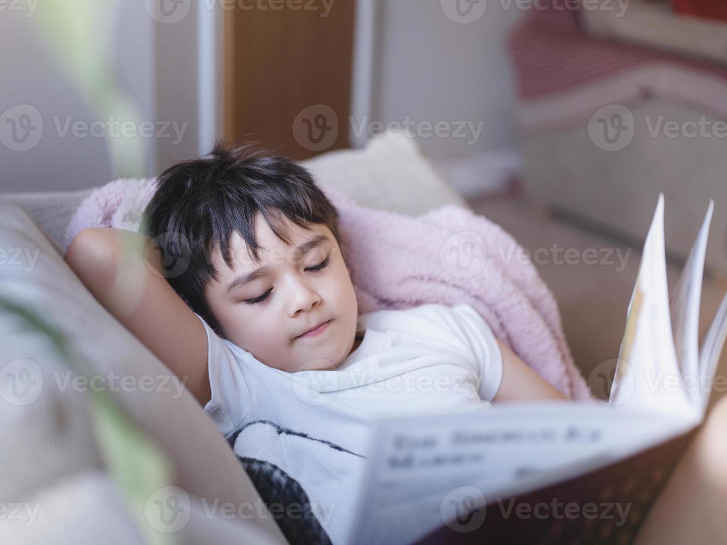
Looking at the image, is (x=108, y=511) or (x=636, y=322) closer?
(x=108, y=511)

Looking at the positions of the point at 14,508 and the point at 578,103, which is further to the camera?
the point at 578,103

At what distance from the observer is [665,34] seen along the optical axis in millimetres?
2075

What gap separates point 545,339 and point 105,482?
2.44ft

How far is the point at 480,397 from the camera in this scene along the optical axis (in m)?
0.90

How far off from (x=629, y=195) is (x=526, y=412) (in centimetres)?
195

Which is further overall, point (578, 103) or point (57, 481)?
point (578, 103)

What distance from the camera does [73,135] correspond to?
1537 millimetres

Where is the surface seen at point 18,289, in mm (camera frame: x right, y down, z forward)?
(-262, 13, 540)

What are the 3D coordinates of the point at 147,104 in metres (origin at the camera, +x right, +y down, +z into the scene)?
(-0.51, -0.40, 1.70)

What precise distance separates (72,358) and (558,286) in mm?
1709

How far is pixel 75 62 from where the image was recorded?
1545mm

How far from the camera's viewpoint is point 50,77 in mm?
1442

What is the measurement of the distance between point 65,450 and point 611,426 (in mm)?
308

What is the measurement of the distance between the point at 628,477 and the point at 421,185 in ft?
2.45

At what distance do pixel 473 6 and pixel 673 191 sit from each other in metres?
0.93

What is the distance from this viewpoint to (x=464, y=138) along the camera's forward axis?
2.70m

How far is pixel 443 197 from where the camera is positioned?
118 centimetres

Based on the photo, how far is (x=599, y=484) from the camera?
0.48m

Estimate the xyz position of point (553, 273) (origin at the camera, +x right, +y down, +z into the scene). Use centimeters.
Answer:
(55, 0, 210)

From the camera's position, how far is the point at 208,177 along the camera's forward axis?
84cm

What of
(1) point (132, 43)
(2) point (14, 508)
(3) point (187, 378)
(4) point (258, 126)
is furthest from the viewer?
(4) point (258, 126)

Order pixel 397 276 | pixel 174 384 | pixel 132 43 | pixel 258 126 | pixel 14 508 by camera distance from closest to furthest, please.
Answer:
pixel 14 508
pixel 174 384
pixel 397 276
pixel 132 43
pixel 258 126
